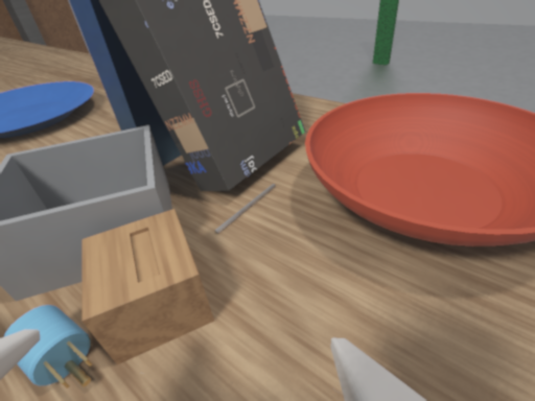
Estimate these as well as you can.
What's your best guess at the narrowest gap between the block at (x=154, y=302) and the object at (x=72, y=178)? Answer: about 5 millimeters
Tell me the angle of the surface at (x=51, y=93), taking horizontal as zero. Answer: about 25 degrees
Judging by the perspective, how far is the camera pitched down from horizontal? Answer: about 38 degrees
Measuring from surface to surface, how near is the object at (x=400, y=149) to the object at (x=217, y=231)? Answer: about 50 millimeters
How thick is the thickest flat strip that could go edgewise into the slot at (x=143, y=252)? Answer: about 12 millimeters
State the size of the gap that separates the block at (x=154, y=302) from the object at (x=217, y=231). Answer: about 28 millimeters
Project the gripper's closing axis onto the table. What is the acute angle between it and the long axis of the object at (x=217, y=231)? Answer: about 52 degrees
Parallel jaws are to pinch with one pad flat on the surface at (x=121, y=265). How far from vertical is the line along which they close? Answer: about 0 degrees
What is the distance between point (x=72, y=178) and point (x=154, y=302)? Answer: about 183 millimeters
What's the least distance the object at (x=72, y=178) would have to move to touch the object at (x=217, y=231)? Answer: about 31 millimeters
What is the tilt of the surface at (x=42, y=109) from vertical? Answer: about 90 degrees
